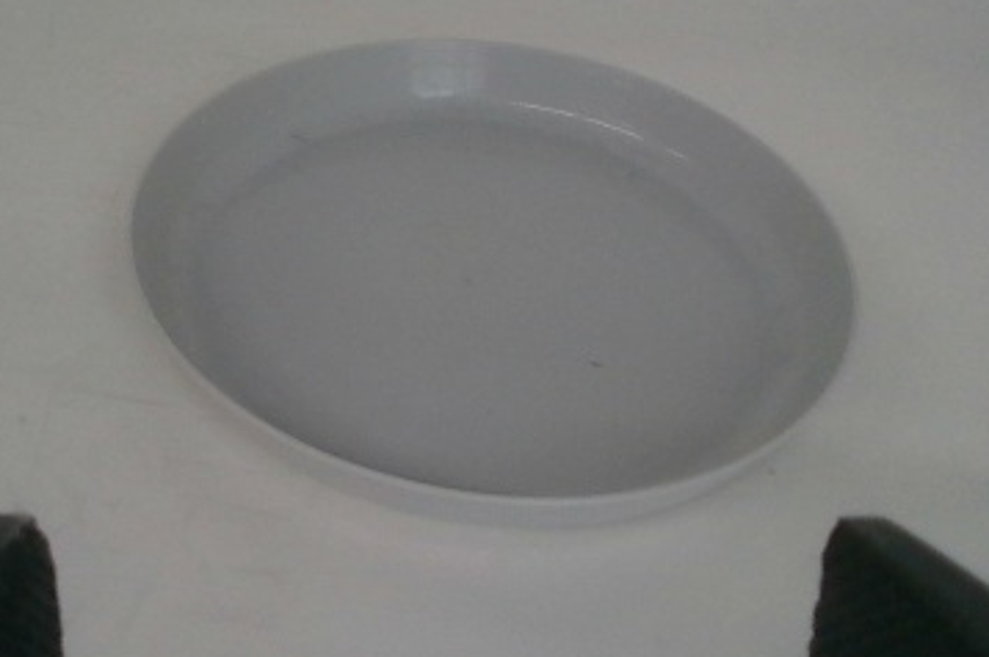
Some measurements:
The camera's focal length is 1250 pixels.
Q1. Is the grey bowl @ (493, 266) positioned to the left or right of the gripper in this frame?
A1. The grey bowl @ (493, 266)? right.

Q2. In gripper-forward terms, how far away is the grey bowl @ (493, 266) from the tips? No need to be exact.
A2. I'd say 0.21 m.

